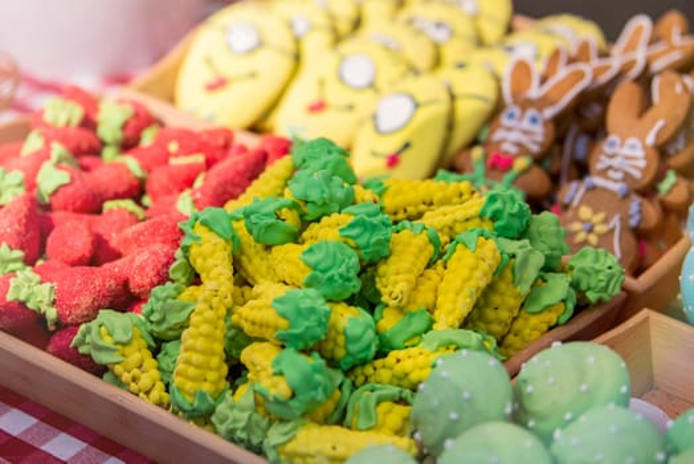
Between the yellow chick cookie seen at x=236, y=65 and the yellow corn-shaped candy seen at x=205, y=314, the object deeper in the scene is the yellow chick cookie.
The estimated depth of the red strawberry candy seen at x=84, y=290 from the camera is 527 mm.
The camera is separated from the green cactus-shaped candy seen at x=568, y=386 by 455 mm.
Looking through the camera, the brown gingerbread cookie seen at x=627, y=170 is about 637 mm away.
